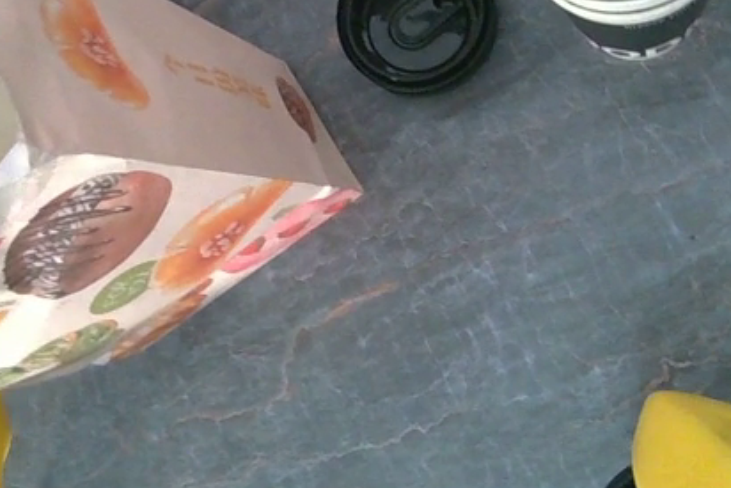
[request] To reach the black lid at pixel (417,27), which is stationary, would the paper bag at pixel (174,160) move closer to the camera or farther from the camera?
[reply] Farther.
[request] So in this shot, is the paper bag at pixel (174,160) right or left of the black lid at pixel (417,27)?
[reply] Left.
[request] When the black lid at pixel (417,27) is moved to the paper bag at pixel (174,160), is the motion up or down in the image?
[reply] Down.
